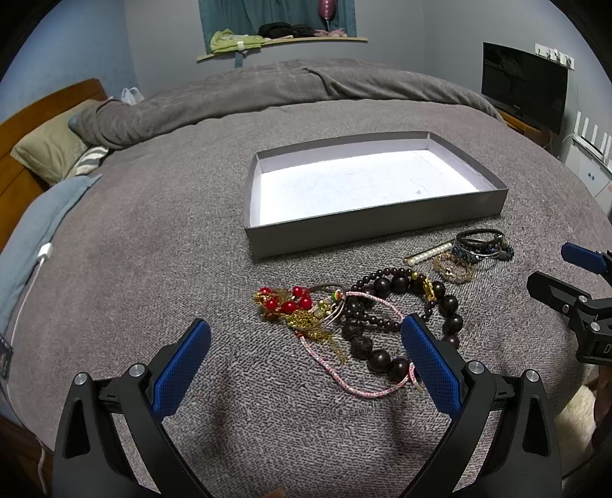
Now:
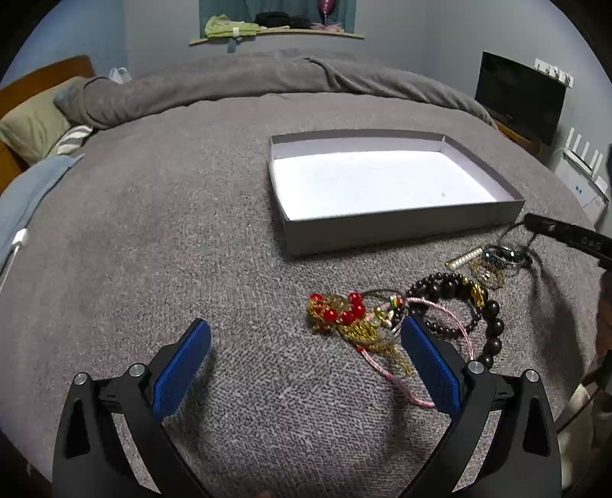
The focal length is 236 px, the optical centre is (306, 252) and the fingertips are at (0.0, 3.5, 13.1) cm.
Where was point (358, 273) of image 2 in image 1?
[313, 271]
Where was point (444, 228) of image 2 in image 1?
[408, 224]
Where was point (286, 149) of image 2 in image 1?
[272, 163]
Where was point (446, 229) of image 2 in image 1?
[412, 225]
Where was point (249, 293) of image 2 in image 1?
[221, 289]
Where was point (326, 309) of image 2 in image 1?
[268, 299]
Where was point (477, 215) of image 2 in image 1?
[449, 208]
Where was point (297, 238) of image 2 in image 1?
[258, 242]
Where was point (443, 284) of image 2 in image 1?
[394, 279]
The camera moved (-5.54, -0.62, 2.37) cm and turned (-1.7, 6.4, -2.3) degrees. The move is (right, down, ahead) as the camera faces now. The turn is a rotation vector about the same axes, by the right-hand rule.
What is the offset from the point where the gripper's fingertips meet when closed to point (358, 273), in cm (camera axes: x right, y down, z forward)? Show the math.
Match in image 1: (313, 271)
Lens distortion: small
With the camera's turn undone = (313, 271) rotated by (1.7, -6.4, 2.3) degrees = (286, 264)
Shift in x = 286 - 358 = -72 px
Pixels from centre = 286 - 306 = -20 px
Depth = (focal length * move right - pixels from centre * move ahead) / shift = (236 * (-5.54) - (-20) * 2.37) / (-72) = (-1307.44 - (-47.4)) / (-72) = -1260.04 / (-72) = 17.5 cm
Right of the camera: about 4.0 cm
Down from the camera: about 1.6 cm
From the fingertips = (right, down, depth) - fingertips = (4.0, 1.6, 17.5) - (0.0, 3.5, 13.1) = (4.0, -1.9, 4.4) cm
Is that point where the fingertips would close? no
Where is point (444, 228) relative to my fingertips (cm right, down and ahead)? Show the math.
Match in image 1: (408, 224)
Lens distortion: too large to triangulate
Estimated depth: about 18.6 cm
Right of the camera: about 12.4 cm
Down from the camera: about -2.2 cm
From the fingertips = (right, down, depth) - fingertips = (12.4, -2.2, 18.6) - (0.0, 3.5, 13.1) = (12.4, -5.7, 5.5) cm
Is that point where the fingertips would close? no
